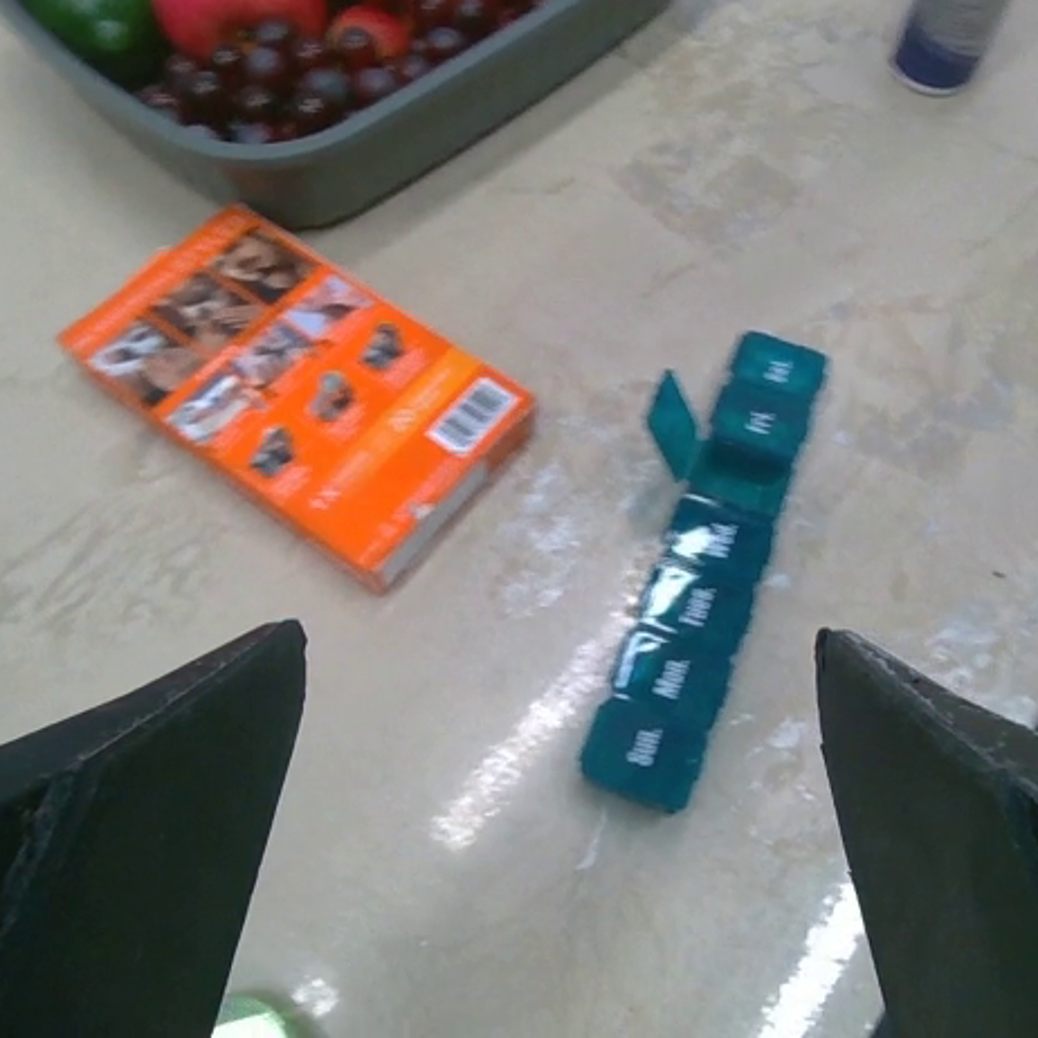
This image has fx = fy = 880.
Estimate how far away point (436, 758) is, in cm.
31.0
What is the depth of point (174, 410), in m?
0.34
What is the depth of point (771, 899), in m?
0.29
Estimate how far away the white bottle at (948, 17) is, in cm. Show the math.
True size ≈ 4.5 cm
Endpoints: (913, 5), (994, 33)
Apparent size = √((994 − 913)² + (33 − 5)²) = 86 px
Distance from the camera = focal length × true size ÷ apparent size = 880 × 4.5 ÷ 86 = 46.0 cm
